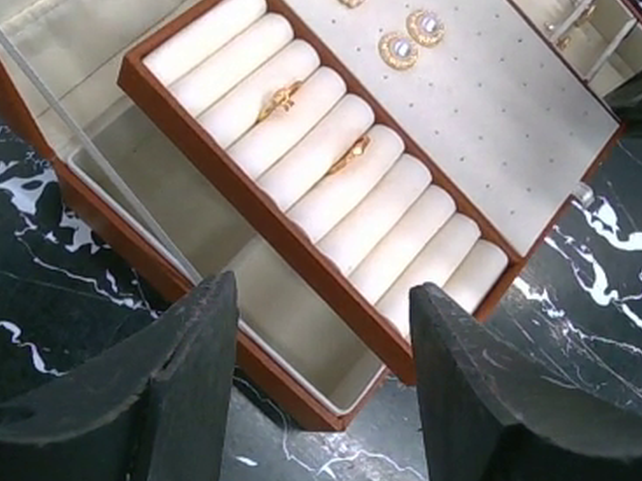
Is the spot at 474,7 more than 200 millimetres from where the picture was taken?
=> Yes.
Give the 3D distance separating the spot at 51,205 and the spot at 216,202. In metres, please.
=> 0.082 metres.
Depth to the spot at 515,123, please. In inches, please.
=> 11.0 inches.
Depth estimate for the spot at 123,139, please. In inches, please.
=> 13.0 inches.
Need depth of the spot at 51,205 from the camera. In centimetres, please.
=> 34.7 centimetres.
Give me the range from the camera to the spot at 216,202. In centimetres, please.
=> 36.3 centimetres.
